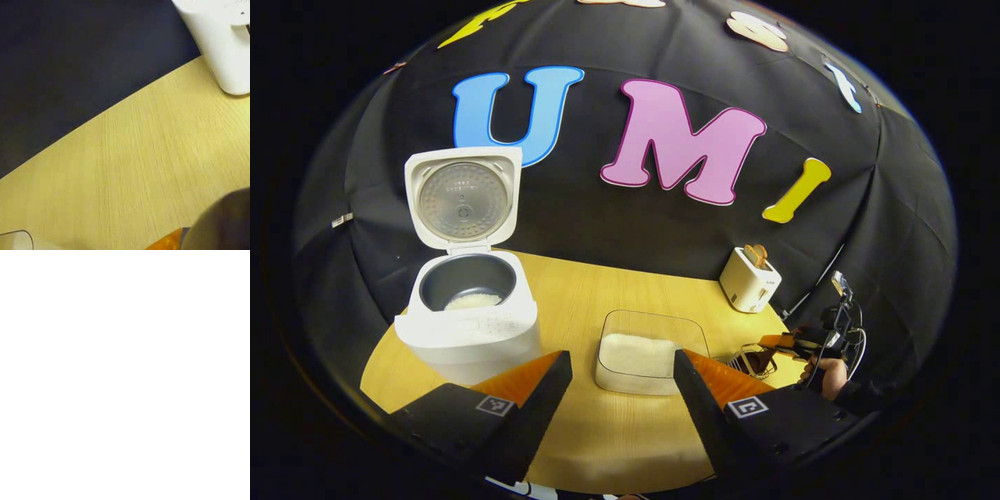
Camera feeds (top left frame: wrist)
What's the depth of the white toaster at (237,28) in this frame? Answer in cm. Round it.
27 centimeters.
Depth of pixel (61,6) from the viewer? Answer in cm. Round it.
37 centimeters.
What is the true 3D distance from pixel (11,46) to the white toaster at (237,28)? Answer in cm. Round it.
35 centimeters.
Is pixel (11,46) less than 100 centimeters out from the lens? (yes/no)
Yes.
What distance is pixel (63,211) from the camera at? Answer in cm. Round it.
42 centimeters.
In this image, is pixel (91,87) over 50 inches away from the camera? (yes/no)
No.
